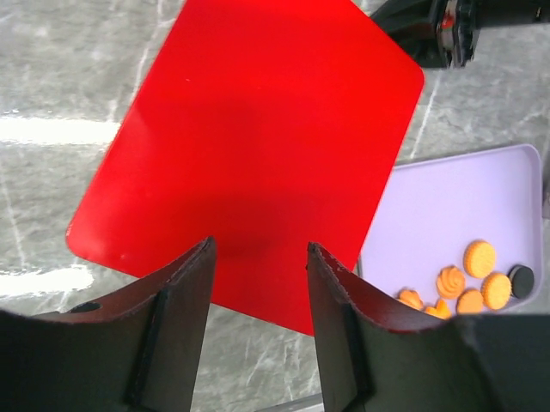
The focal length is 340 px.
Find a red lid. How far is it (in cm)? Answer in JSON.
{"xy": [249, 129], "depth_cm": 22.8}
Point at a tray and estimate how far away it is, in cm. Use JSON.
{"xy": [447, 206], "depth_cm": 40.7}
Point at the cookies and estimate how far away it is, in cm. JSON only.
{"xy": [469, 302], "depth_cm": 42.7}
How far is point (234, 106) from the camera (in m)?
0.222
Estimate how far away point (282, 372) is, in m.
0.341
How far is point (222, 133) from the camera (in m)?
0.221
